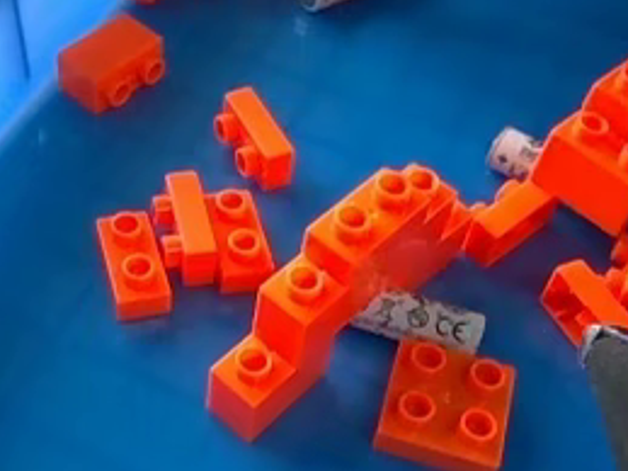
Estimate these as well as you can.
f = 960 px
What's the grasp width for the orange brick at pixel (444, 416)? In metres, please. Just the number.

0.030

